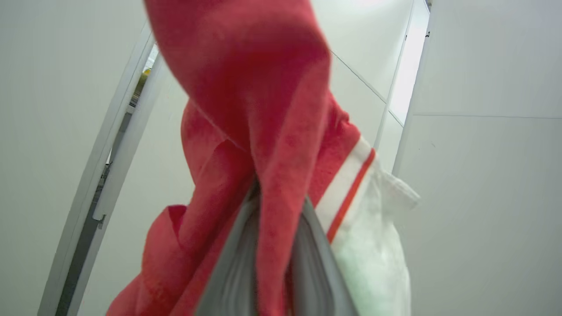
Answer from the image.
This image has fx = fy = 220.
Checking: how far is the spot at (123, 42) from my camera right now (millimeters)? Around 448 mm
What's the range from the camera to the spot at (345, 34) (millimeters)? Around 748 mm
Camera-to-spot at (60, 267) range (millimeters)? Around 429 mm
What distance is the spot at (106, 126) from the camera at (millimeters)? Around 452 mm
